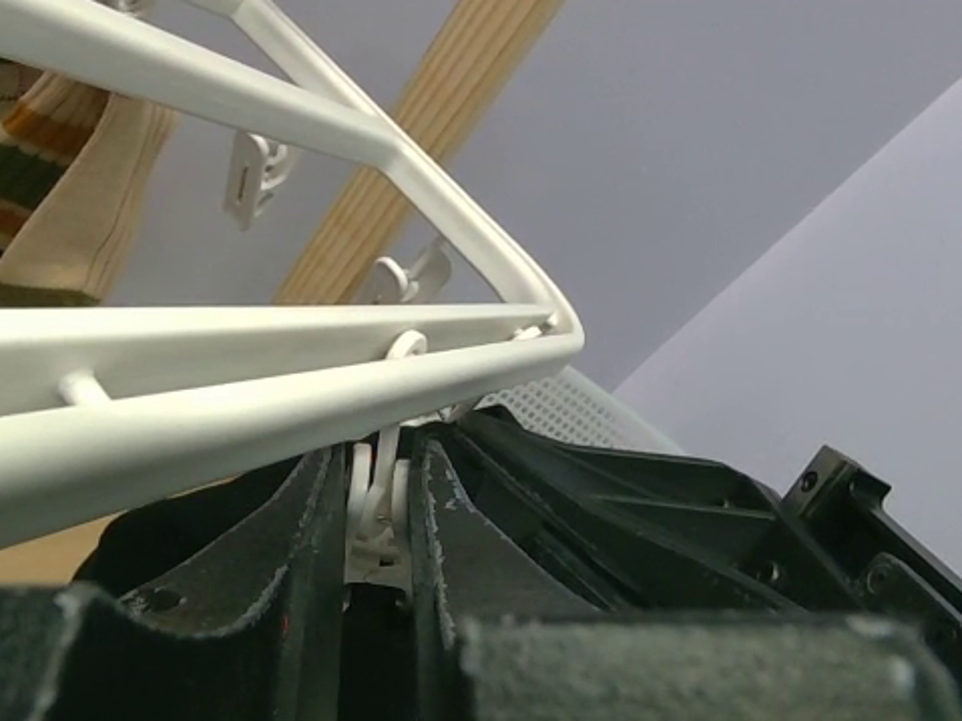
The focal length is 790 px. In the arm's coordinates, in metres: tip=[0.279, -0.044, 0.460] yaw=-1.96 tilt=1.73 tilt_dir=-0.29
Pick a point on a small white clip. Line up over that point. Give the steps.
Small white clip: pixel (264, 161)
Spot straight below the gripper: (383, 455)
Error right in the image ≈ -0.034 m
Error up in the image ≈ 0.155 m
Image right, in the arm's axes = (cos(yaw), sin(yaw)) = (cos(-1.96), sin(-1.96)) = (-0.379, -0.925)
Image up, in the arm's axes = (-sin(yaw), cos(yaw)) = (0.925, -0.379)
Move = error right × image right + error up × image up = -0.034 × (-0.379, -0.925) + 0.155 × (0.925, -0.379) = (0.156, -0.027) m
Goal = tip + move = (0.279, -0.044) + (0.156, -0.027) = (0.435, -0.071) m
Length of the move = √(0.156² + (-0.027)²) = 0.158 m
Lined up already (within 0.02 m)? 0.158 ≥ 0.02, so no
